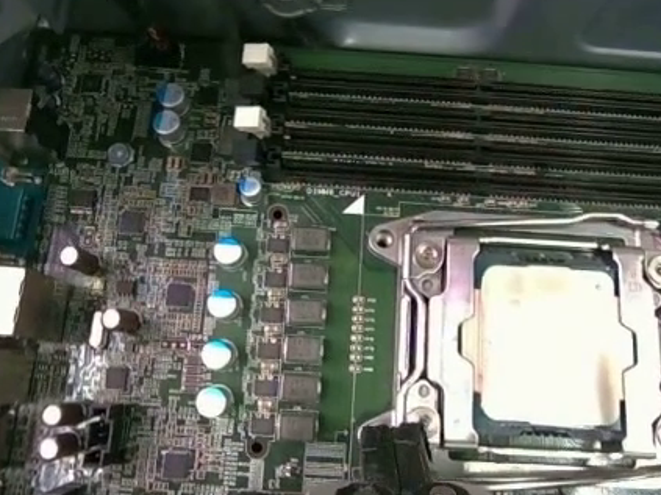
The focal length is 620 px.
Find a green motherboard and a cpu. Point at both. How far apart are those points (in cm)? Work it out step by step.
Green motherboard: pixel (155, 294), depth ~ 18.1 cm
Cpu: pixel (547, 352), depth ~ 17.3 cm
Offset across the image ~ 11.3 cm
Depth offset = 18.1 - 17.3 = 0.8 cm
Distance = sqrt(offset across the image**2 + depth offset**2) = sqrt(11.3**2 + 0.8**2) = 11.3 cm
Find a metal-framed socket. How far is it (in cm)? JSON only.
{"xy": [425, 342], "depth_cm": 17.5}
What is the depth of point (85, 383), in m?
0.174
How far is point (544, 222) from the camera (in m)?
0.183
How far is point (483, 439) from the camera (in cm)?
17.1
